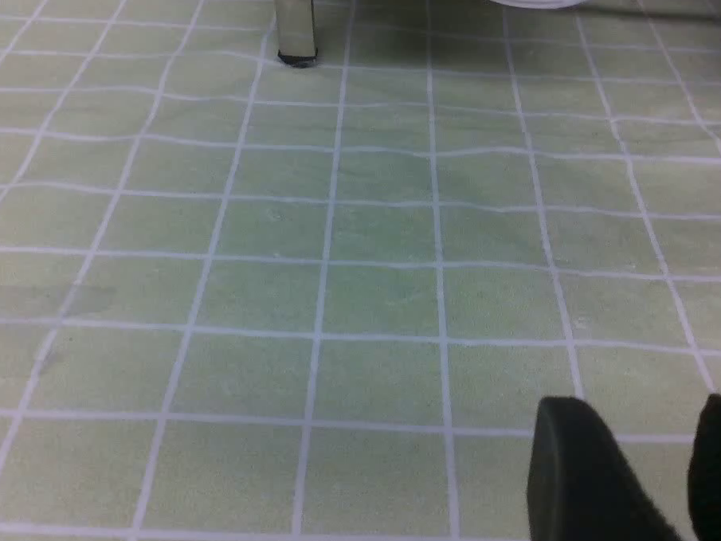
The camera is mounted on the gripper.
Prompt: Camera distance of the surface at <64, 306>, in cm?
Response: 28.2 centimeters

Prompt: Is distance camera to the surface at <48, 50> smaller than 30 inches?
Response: yes

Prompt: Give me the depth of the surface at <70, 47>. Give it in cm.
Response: 42.2 centimeters

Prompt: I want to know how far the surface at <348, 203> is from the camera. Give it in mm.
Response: 331 millimeters

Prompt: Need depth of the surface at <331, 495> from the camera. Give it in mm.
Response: 229 millimeters

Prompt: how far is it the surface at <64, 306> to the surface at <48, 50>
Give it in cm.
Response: 20.6 centimeters

